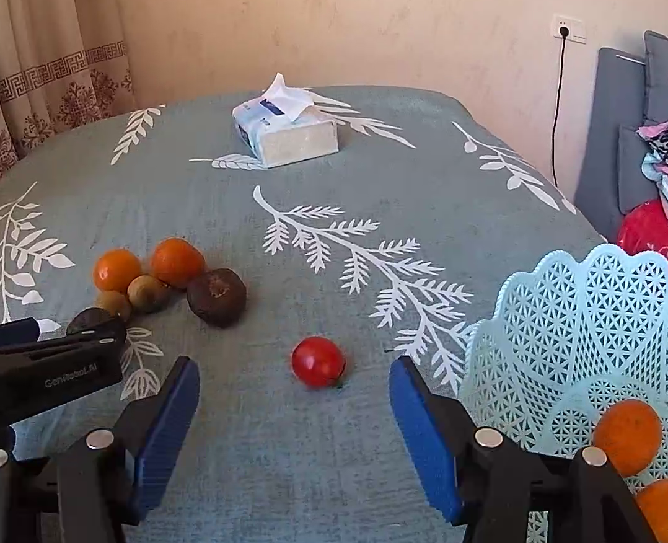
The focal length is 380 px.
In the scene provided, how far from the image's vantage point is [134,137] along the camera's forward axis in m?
0.49

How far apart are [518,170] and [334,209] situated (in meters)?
0.22

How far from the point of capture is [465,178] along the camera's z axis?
0.37 meters

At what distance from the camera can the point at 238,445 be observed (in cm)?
17.2

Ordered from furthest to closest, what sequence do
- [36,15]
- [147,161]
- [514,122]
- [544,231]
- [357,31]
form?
1. [514,122]
2. [357,31]
3. [36,15]
4. [147,161]
5. [544,231]

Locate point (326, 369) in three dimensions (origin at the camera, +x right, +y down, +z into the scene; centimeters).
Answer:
(-0.3, 5.0, 19.2)

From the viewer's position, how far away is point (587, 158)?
1281 millimetres

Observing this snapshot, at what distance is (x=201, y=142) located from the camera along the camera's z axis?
0.47 metres

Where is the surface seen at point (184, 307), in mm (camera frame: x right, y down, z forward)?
(-102, 25, 249)

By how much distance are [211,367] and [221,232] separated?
140mm

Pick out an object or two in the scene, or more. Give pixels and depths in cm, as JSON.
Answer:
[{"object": "table", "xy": [295, 512], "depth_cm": 14.5}, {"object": "tomato", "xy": [318, 361], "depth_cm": 19.2}]

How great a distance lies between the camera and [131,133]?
50.4 cm

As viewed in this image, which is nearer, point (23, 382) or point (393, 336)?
point (23, 382)

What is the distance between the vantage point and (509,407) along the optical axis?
16.8cm

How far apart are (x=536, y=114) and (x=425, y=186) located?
119.1 cm

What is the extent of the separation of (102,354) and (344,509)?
0.411ft

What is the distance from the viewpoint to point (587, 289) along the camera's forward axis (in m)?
0.20

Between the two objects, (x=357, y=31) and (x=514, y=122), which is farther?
(x=514, y=122)
